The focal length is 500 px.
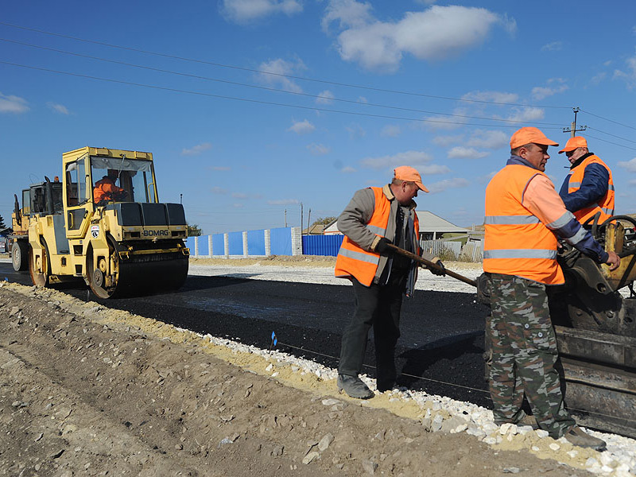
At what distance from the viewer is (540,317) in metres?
3.05

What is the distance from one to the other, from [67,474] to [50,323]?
492 cm

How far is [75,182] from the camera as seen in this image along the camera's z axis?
11016mm

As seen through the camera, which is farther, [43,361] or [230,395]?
[43,361]

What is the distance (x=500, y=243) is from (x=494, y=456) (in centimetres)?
126

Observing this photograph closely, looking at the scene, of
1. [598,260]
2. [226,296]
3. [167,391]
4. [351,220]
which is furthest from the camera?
[226,296]

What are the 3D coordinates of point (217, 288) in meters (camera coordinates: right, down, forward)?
(-2.51, 1.24, 12.54)

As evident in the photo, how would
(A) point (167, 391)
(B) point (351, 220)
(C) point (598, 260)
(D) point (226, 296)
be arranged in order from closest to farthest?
(C) point (598, 260), (B) point (351, 220), (A) point (167, 391), (D) point (226, 296)

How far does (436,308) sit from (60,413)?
578 centimetres

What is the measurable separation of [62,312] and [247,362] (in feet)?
15.6

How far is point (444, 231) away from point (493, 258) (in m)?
53.5

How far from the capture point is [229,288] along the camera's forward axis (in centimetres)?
1234

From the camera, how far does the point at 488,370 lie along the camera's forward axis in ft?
11.8

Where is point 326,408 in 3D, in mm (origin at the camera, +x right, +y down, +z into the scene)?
(60, 1224, 3617)

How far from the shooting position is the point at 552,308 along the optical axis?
3.45 m

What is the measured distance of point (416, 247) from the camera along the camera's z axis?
4164 millimetres

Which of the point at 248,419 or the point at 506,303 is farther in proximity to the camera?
the point at 248,419

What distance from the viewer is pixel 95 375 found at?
5543 mm

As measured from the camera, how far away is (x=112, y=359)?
5805 mm

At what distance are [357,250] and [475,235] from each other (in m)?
28.8

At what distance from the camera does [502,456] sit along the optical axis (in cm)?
276

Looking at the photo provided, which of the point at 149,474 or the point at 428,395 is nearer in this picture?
the point at 149,474

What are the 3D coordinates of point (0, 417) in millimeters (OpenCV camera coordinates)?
(-3004, 1695, 4742)
